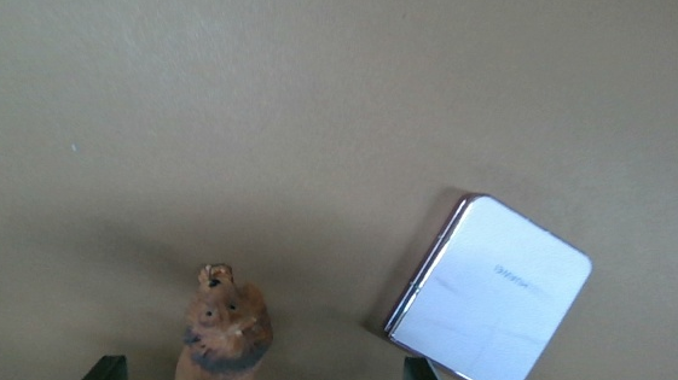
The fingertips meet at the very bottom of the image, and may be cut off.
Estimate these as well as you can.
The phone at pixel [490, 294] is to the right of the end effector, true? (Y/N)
Y

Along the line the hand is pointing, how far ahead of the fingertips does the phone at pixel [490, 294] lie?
In the pointing direction, the distance still to close between the jaws and the phone at pixel [490, 294] is 6.8 centimetres.

